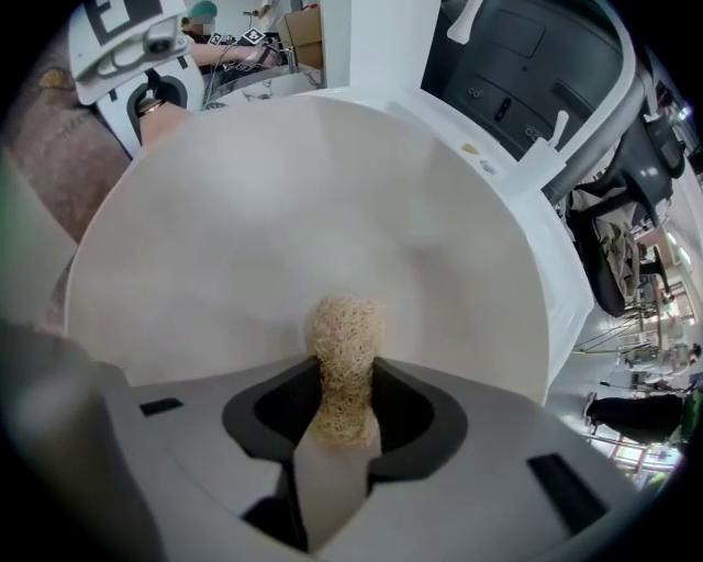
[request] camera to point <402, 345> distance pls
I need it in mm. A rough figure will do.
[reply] The camera is 134 mm from point <402, 345>.
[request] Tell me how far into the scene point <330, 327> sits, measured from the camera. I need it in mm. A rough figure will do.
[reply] Roughly 97 mm from the viewpoint.
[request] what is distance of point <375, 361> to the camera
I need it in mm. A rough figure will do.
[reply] Point <375, 361> sits about 89 mm away.
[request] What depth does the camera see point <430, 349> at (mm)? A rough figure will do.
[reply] Roughly 133 mm.
